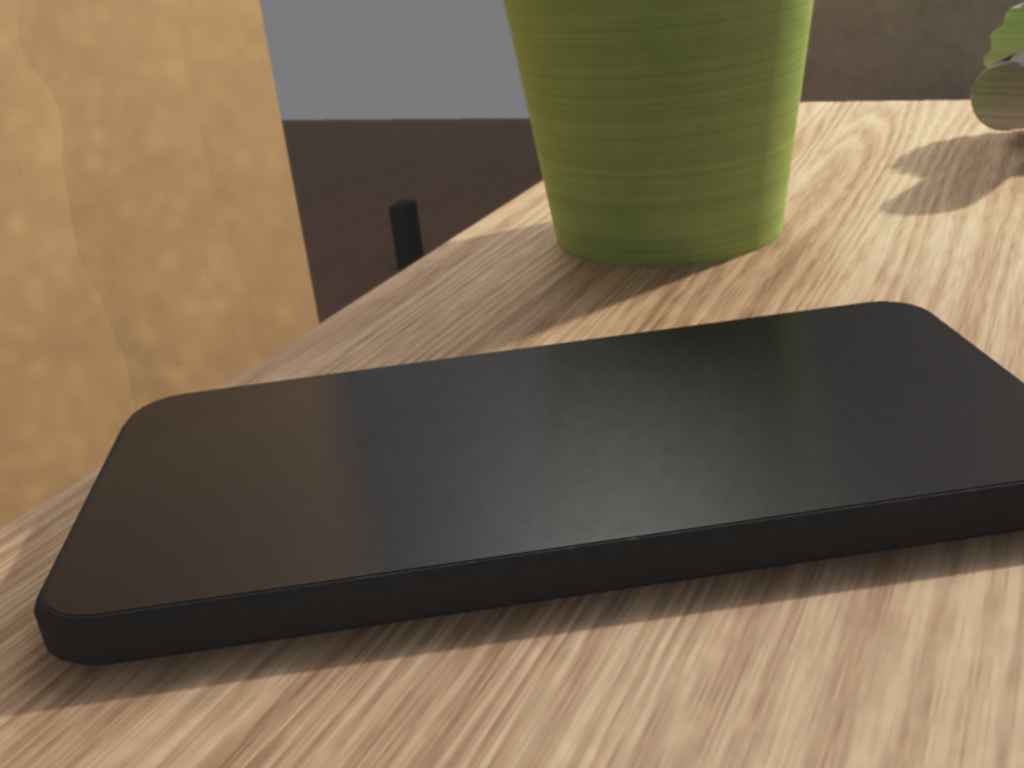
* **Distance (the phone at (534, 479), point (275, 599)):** 44 mm.
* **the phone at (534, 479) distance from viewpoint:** 170 mm.
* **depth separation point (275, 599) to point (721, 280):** 117 mm.
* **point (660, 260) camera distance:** 278 mm.
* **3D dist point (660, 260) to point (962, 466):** 128 mm.
